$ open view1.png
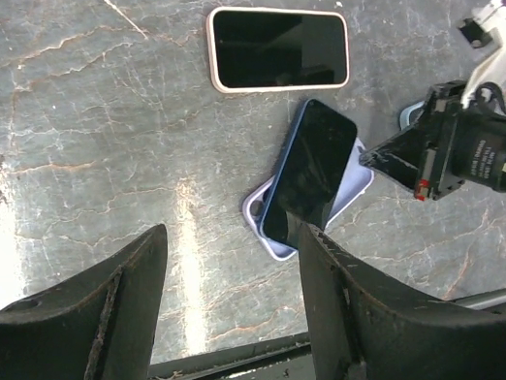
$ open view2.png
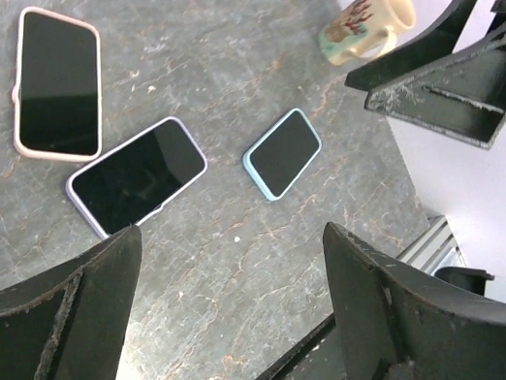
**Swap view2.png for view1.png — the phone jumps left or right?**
Right

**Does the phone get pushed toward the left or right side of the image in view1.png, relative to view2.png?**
Right

